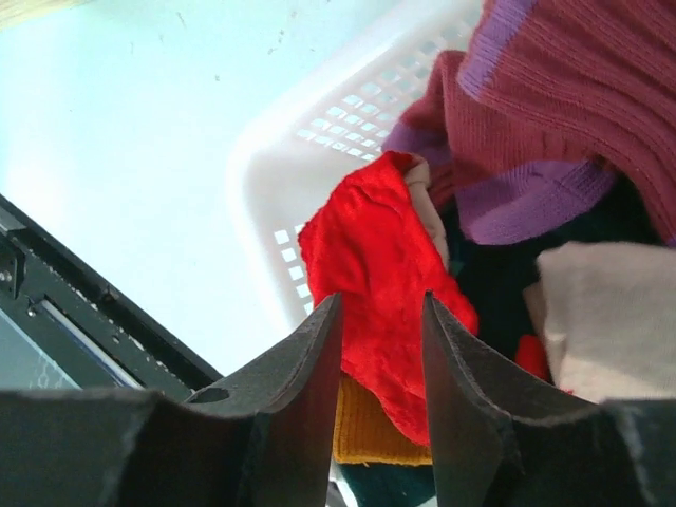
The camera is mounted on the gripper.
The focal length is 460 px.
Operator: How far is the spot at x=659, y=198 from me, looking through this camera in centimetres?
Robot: 12.5 centimeters
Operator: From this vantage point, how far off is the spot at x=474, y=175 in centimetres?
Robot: 18.6 centimeters
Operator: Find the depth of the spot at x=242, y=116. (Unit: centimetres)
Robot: 36.4 centimeters
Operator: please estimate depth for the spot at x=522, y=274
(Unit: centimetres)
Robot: 16.1 centimeters
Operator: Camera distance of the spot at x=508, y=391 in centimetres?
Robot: 7.3 centimeters
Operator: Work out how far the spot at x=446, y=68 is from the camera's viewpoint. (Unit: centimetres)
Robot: 17.8 centimeters
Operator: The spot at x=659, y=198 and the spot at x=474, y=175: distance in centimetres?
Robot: 7.4 centimeters
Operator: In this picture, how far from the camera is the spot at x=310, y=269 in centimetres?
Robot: 22.0 centimeters
